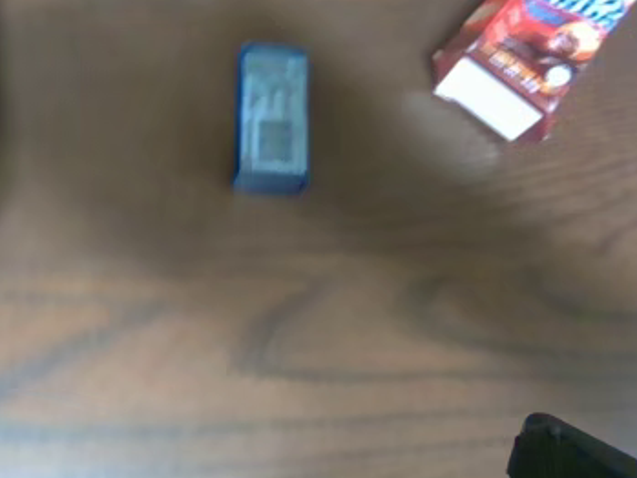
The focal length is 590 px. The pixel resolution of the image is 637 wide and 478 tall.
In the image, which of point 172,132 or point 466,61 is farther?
point 466,61

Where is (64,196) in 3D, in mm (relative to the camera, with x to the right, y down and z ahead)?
(-133, -23, 295)

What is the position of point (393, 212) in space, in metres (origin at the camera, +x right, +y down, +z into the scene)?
(0.041, -0.015, 0.350)

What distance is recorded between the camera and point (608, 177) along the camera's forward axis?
1.314 feet

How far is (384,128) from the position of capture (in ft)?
1.189

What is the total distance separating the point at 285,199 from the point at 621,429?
0.227m

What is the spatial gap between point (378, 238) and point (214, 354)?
114 mm

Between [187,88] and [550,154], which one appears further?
[550,154]

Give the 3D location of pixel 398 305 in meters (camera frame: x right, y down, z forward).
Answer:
(0.042, 0.037, 0.337)

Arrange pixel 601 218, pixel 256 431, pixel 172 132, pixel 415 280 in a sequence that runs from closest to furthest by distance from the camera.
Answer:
pixel 256 431 < pixel 172 132 < pixel 415 280 < pixel 601 218

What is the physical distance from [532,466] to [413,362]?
237 millimetres

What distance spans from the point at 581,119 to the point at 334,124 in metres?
0.164

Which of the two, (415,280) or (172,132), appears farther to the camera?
(415,280)

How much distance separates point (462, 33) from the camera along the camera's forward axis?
36.6 cm

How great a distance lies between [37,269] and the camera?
11.09 inches

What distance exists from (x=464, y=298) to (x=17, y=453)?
249 mm

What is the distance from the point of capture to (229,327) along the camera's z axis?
1.000 ft

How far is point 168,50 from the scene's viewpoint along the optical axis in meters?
0.334

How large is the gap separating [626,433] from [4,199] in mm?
363

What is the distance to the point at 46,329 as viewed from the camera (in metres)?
0.276

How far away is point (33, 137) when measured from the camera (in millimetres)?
297

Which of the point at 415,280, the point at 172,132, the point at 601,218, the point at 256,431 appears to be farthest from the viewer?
the point at 601,218

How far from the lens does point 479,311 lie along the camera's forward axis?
0.350m
